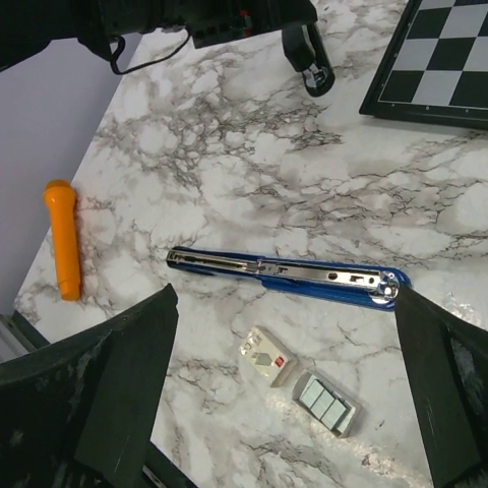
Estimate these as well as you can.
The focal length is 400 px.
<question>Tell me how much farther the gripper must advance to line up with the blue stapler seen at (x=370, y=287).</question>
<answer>About 10.2 cm.</answer>
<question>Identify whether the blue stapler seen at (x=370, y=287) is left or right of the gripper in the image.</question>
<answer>Right, no doubt.</answer>
